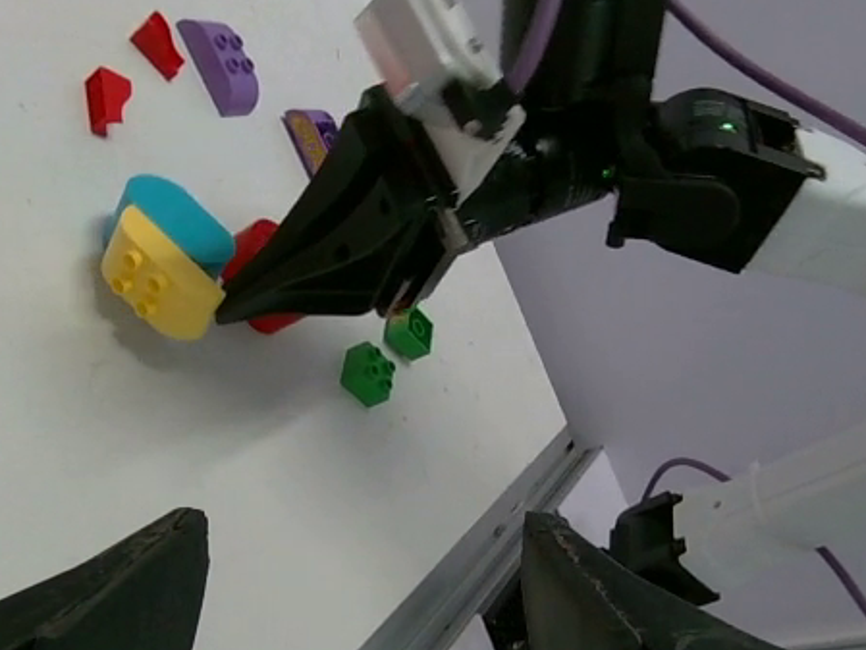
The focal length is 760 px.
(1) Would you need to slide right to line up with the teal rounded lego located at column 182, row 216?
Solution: No.
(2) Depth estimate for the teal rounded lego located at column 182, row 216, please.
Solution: 37 cm, roughly.
